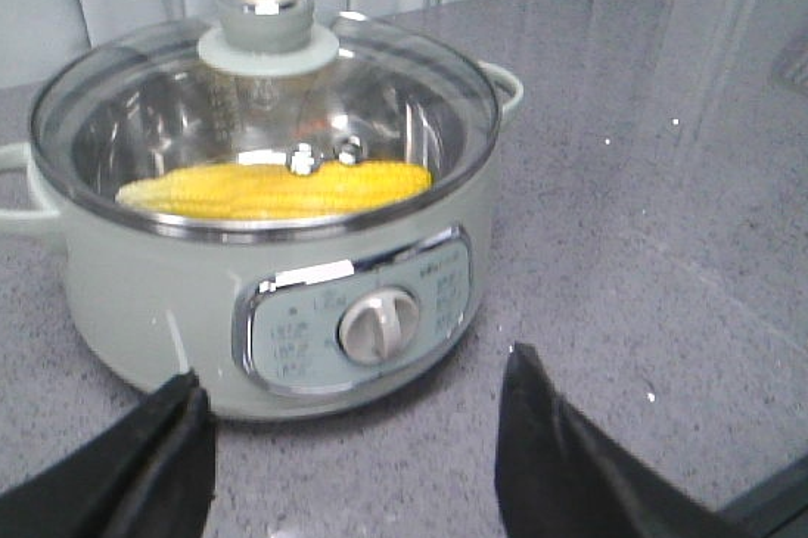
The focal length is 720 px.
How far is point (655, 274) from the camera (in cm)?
48.6
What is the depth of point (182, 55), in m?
0.445
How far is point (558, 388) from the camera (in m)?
0.406
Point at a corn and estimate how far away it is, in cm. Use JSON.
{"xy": [226, 190], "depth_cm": 39.8}
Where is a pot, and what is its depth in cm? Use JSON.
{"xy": [304, 316], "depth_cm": 30.7}
